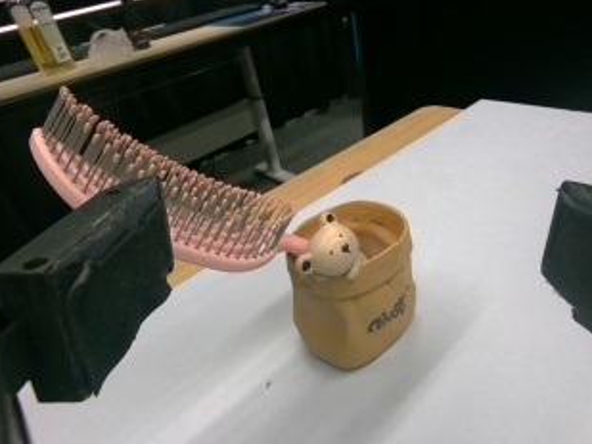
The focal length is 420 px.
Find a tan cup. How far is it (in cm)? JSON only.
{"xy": [353, 314], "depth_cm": 23.7}
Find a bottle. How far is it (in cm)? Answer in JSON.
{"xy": [27, 6], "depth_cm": 98.3}
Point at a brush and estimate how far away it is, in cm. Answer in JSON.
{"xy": [230, 221], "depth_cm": 19.6}
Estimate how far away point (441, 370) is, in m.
0.252
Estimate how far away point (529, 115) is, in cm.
53.8
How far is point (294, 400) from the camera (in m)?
0.251
